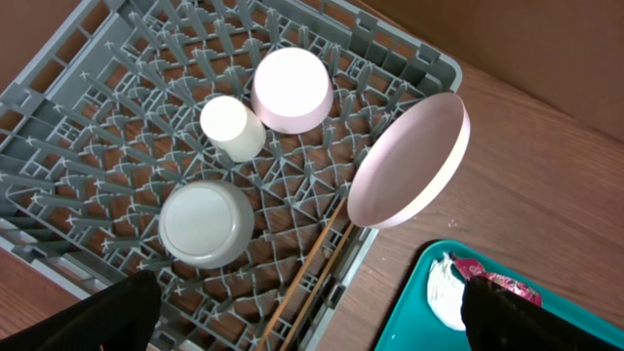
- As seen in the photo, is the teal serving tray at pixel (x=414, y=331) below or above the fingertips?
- below
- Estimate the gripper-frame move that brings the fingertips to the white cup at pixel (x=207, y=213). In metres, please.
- 0.126 meters to the left, 0.134 meters down, 0.249 meters forward
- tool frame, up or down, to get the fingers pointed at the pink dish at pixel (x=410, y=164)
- down
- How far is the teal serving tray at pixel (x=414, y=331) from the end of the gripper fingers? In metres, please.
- roughly 0.428 meters
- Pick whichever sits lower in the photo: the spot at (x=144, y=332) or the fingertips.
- the spot at (x=144, y=332)
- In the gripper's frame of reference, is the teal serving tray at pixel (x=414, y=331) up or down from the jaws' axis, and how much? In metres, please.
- 0.326 meters down
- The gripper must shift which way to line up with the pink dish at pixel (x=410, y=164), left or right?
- right
